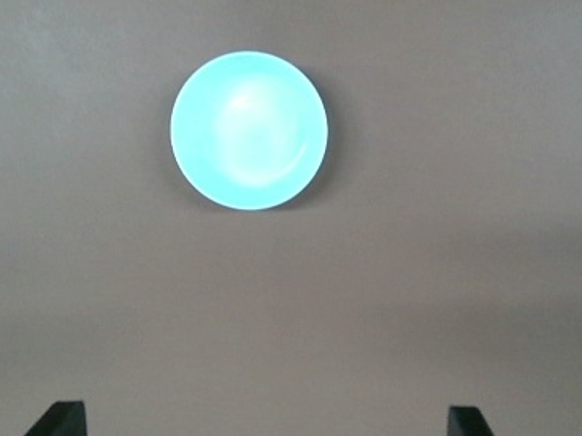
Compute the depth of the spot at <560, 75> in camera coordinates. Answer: approximately 491 mm
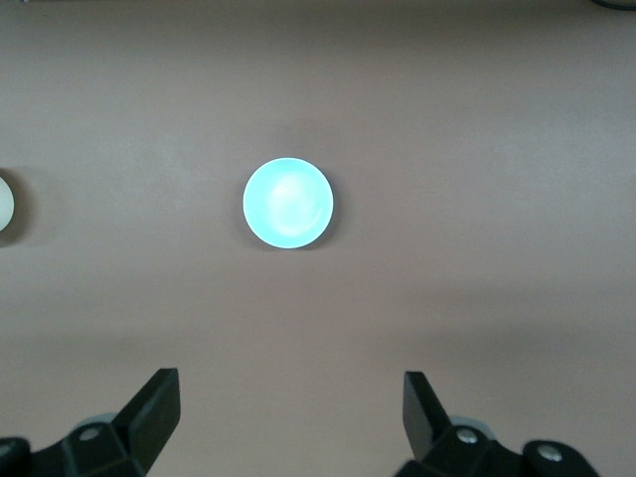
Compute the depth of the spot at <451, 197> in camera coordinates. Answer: approximately 551 mm
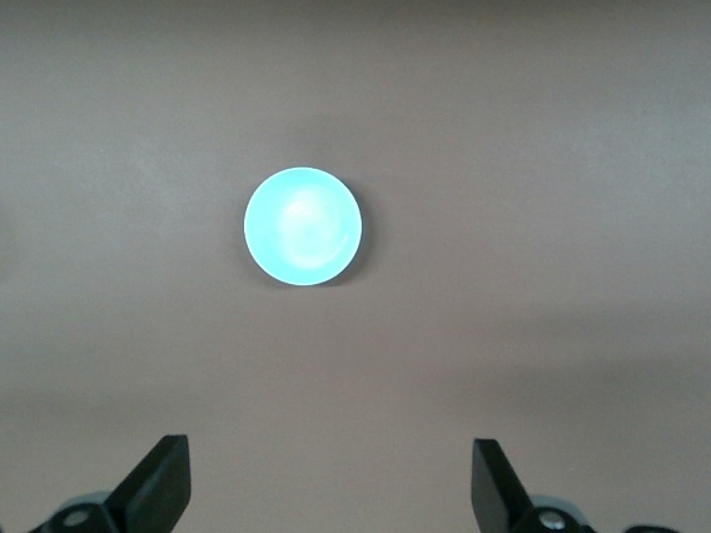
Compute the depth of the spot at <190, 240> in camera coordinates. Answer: approximately 550 mm
